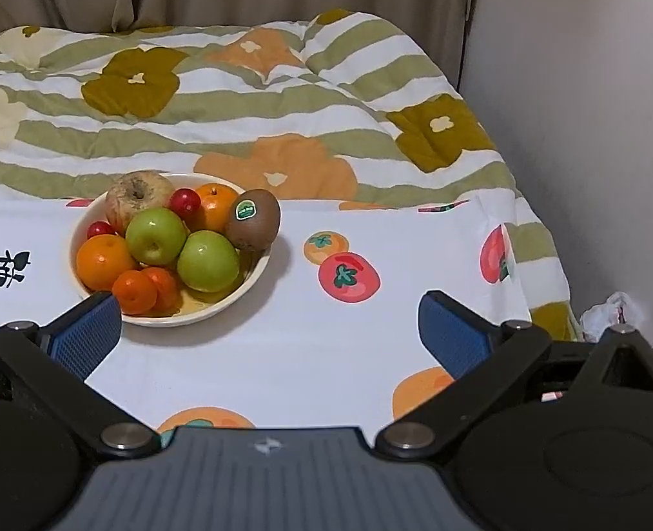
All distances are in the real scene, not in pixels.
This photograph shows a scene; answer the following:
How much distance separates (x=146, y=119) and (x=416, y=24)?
0.95 m

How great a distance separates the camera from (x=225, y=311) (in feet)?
1.40

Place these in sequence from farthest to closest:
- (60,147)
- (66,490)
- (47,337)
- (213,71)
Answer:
(213,71) → (60,147) → (47,337) → (66,490)

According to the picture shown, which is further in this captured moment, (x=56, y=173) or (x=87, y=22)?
(x=87, y=22)

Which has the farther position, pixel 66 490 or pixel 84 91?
pixel 84 91

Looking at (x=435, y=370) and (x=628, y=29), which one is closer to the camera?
(x=435, y=370)

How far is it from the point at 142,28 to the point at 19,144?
610mm

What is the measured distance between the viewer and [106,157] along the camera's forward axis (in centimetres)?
85.1

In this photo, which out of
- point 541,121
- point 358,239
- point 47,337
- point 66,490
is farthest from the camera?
point 541,121

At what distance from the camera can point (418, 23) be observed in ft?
4.59

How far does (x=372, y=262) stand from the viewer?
0.48 metres

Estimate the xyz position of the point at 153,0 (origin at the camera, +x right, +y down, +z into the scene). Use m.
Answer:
(-0.491, -0.756, 1.170)

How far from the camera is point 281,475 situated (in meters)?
0.06

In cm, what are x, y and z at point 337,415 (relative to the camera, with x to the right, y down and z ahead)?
(1.1, 12.0, 37.1)

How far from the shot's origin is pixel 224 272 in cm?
41.0

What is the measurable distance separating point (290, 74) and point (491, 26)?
634 mm

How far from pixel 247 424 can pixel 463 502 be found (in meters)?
0.33

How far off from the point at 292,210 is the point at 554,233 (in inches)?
30.46

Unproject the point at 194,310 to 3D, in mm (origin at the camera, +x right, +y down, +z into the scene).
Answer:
(-116, 41, 417)

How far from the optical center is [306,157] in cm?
85.7

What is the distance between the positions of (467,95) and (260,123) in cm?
85.2

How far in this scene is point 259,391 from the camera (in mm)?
379

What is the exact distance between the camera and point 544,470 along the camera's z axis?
0.05 meters
